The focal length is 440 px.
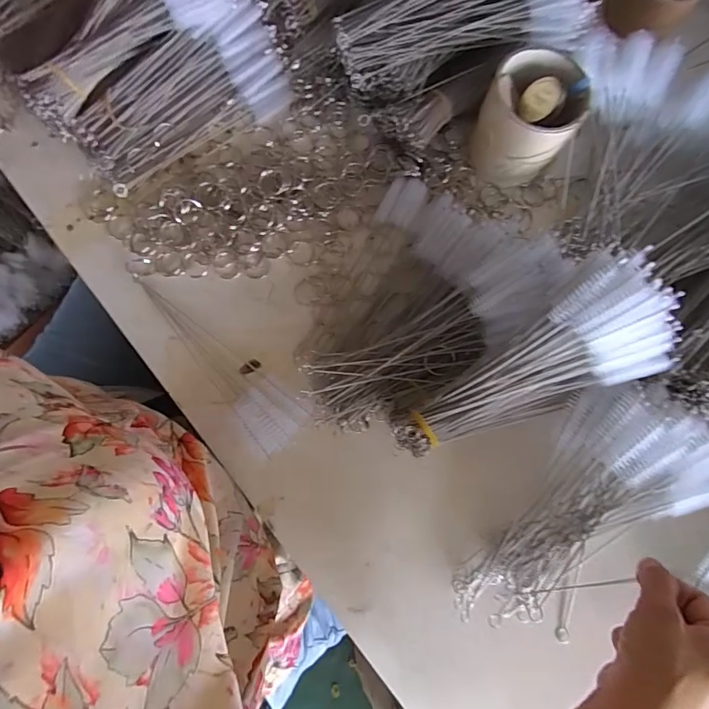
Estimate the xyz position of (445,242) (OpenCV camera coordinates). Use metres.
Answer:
(0.079, -0.097, 0.382)

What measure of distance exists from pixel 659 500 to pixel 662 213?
0.252m

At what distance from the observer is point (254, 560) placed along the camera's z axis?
1.086 feet

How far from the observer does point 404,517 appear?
0.367 m

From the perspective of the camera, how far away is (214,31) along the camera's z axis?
1.321ft

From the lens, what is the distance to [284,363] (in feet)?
1.255

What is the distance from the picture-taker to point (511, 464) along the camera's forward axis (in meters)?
0.359

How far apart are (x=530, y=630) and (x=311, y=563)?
18.3 cm

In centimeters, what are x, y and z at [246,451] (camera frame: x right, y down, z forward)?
(-8.8, 7.9, 36.2)

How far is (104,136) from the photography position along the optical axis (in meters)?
0.401

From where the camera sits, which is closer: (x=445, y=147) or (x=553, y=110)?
(x=553, y=110)

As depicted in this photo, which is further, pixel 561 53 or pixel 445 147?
pixel 445 147

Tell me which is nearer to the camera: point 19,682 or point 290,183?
point 19,682

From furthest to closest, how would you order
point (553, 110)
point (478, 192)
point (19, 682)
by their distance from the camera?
point (478, 192)
point (553, 110)
point (19, 682)

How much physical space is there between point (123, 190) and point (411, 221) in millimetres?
264

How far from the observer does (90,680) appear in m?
0.158

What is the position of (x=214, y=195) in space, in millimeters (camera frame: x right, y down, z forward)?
(-128, -145, 402)

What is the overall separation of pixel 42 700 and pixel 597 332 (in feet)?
1.080

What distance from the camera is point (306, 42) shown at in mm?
444

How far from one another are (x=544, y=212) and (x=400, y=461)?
10.79 inches

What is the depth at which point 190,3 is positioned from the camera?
1.261 ft

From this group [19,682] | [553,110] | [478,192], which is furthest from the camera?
[478,192]

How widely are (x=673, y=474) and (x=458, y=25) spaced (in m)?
0.411
